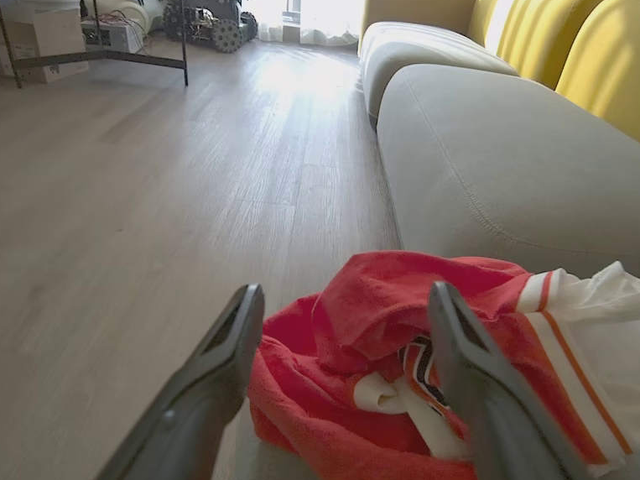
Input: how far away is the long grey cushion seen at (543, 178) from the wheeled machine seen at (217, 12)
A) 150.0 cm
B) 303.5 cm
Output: B
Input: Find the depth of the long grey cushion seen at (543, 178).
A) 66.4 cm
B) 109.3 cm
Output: A
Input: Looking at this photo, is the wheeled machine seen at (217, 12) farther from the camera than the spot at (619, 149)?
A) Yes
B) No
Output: A
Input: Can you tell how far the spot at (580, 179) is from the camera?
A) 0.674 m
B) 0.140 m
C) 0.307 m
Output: A
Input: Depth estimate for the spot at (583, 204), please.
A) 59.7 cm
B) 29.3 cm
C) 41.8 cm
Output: A
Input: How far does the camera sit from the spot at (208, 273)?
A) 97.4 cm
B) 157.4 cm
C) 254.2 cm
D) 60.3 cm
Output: A
